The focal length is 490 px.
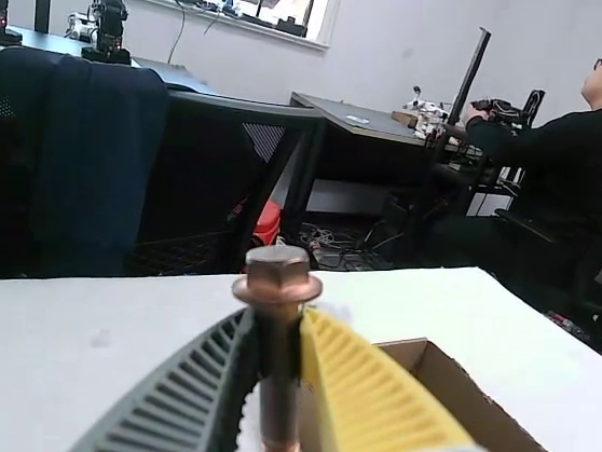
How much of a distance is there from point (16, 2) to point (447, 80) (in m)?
2.561

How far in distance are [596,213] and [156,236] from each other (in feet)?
5.000

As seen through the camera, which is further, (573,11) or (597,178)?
(573,11)

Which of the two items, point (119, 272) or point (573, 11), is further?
point (573, 11)

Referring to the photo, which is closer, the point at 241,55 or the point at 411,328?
the point at 411,328

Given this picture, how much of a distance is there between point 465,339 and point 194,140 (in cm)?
50.3

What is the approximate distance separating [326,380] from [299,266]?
0.031 meters

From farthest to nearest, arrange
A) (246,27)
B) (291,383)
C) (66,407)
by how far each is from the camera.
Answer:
(246,27), (66,407), (291,383)

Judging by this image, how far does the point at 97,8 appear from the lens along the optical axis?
1462 mm

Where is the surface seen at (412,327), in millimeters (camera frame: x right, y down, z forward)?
(169, 153, 738)

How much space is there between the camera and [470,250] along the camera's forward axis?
6.418ft

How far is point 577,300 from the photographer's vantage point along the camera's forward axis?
1.729 meters

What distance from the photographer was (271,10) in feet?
9.295

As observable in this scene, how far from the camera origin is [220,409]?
0.091 meters

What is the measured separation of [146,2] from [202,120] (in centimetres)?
215.3

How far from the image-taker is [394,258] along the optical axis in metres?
2.685

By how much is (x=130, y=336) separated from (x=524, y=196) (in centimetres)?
169.4

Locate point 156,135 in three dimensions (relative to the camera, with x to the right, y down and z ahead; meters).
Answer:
(-0.189, -0.119, 0.638)

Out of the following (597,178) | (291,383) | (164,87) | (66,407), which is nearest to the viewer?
(291,383)

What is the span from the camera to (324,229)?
2.899 meters

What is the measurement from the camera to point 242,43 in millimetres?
2741

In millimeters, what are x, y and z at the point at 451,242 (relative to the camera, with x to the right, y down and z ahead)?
(627, 67, 2028)

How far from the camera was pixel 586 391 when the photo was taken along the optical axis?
2.260 feet
